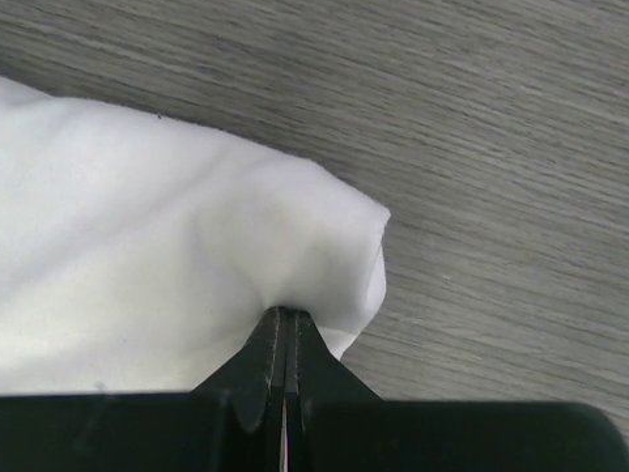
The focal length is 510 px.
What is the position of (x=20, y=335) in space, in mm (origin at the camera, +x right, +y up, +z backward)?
(-80, -27, -135)

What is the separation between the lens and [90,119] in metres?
0.128

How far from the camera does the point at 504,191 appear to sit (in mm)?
157

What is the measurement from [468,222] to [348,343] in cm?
5.2

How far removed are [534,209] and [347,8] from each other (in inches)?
3.21

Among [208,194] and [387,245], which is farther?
[387,245]

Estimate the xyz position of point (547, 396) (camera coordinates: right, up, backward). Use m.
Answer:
(0.076, -0.052, -0.165)

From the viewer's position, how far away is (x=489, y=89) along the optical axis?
6.06 inches

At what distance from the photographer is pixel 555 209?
6.25 inches

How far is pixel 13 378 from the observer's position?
13.8 cm

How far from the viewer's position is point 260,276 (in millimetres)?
138

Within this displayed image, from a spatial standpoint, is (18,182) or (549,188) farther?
(549,188)

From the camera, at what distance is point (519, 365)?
0.164m

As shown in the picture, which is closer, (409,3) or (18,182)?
(18,182)

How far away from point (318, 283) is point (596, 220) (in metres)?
0.090

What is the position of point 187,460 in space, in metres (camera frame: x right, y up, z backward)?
(-0.008, -0.015, -0.033)

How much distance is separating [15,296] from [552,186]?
15.7 cm

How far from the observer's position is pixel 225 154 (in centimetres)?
13.4

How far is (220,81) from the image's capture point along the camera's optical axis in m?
0.150

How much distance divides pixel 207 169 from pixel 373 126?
5.2cm

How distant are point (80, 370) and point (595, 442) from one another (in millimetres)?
136
